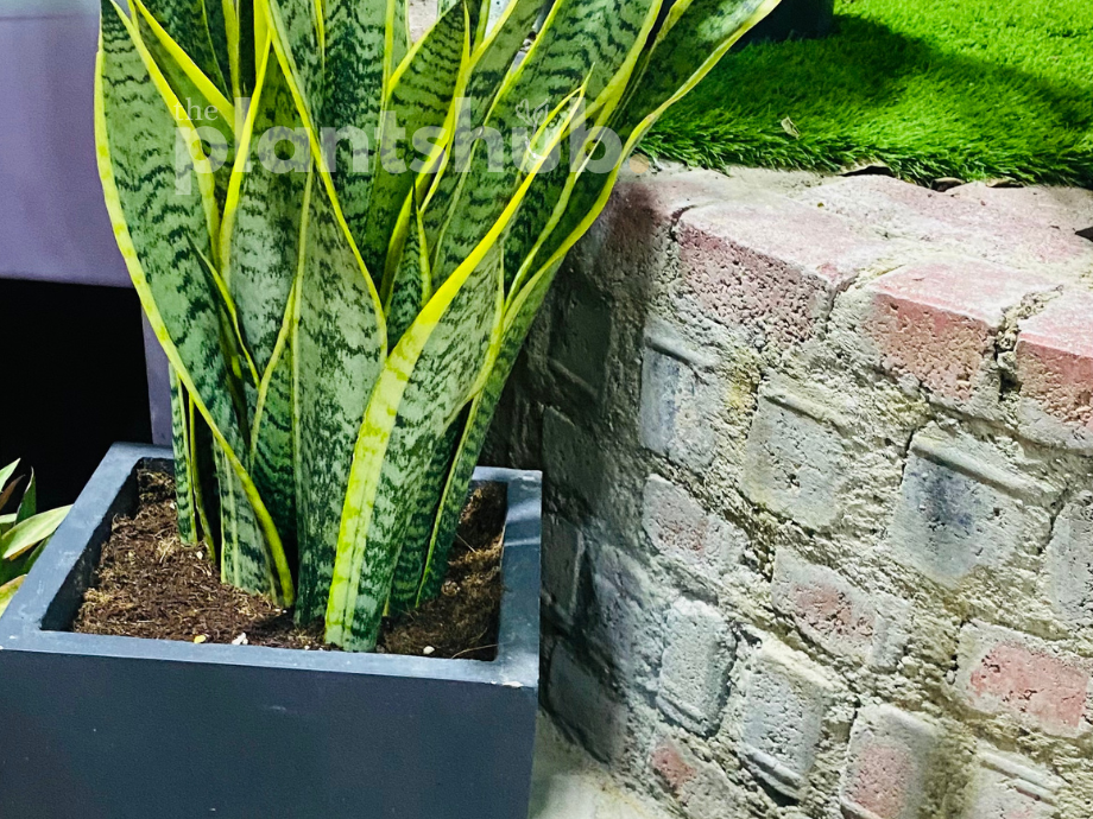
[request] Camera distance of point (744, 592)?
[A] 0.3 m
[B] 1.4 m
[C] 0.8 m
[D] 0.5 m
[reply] B
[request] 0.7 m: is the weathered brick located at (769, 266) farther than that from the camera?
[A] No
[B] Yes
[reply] B
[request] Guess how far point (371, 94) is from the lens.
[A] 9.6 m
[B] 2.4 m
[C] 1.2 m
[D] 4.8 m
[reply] C
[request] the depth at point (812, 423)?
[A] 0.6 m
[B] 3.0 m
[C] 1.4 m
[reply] C
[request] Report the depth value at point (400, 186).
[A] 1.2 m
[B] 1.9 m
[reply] A
